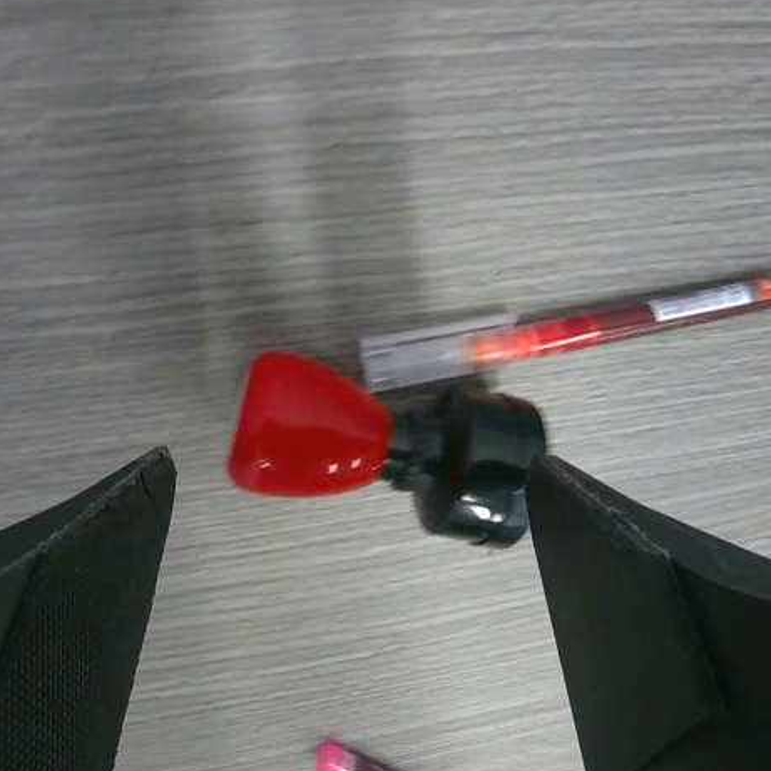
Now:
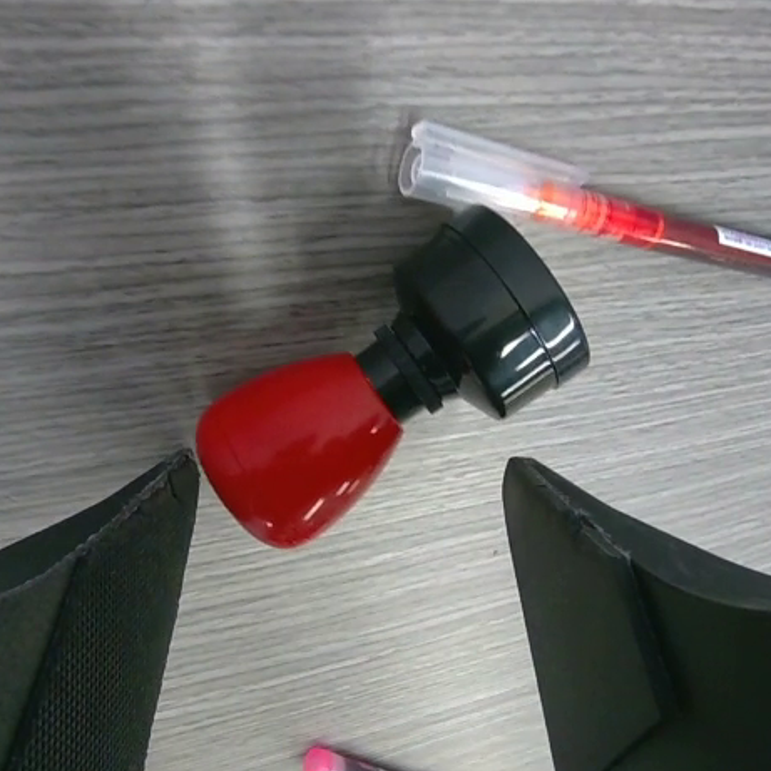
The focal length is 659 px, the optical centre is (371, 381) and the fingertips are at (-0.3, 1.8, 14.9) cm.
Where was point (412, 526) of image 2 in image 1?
[404, 520]
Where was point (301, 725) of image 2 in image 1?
[313, 717]
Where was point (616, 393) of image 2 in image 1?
[593, 397]
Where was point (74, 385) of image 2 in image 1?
[101, 378]
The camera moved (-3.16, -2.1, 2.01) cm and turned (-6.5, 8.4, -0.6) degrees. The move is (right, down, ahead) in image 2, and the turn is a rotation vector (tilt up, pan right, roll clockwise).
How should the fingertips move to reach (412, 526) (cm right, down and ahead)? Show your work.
In image 1: (404, 520)
Lens distortion: small
With the camera's turn undone = (404, 520) rotated by (6.5, -8.4, 0.6) degrees = (306, 443)
Parallax in x = 306 - 412 = -106 px
Pixels from centre = 306 - 371 = -65 px
Depth = (focal length * move right - pixels from centre * move ahead) / parallax = (659 * (-3.16) - (-65) * 2.01) / (-106) = (-2082.44 - (-130.65)) / (-106) = -1951.79 / (-106) = 18.4 cm
Right of the camera = (x - centre x) * depth / focal length = (412 - 371) * 18.4 / 659 = 1.1 cm
Down from the camera = (y - centre y) * depth / focal length = (526 - 381) * 18.4 / 659 = 4.0 cm
Offset = (right, down, depth) - fingertips = (1.1, 4.0, 18.4) - (-0.3, 1.8, 14.9) = (1.4, 2.2, 3.5) cm
Between the fingers? no
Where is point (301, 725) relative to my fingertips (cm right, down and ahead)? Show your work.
In image 1: (313, 717)
Lens distortion: small
With the camera's turn undone = (313, 717) rotated by (6.5, -8.4, 0.6) degrees = (216, 633)
Parallax in y = 633 - 725 = -92 px
Pixels from centre = 633 - 381 = 252 px
Depth = (focal length * move down - pixels from centre * move ahead) / parallax = (659 * (-2.1) - 252 * 2.01) / (-92) = (-1383.9 - 506.52) / (-92) = -1890.42 / (-92) = 20.5 cm
Right of the camera = (x - centre x) * depth / focal length = (301 - 371) * 20.5 / 659 = -2.2 cm
Down from the camera = (y - centre y) * depth / focal length = (725 - 381) * 20.5 / 659 = 10.7 cm
Offset = (right, down, depth) - fingertips = (-2.2, 10.7, 20.5) - (-0.3, 1.8, 14.9) = (-1.9, 8.9, 5.6) cm
Between the fingers? no
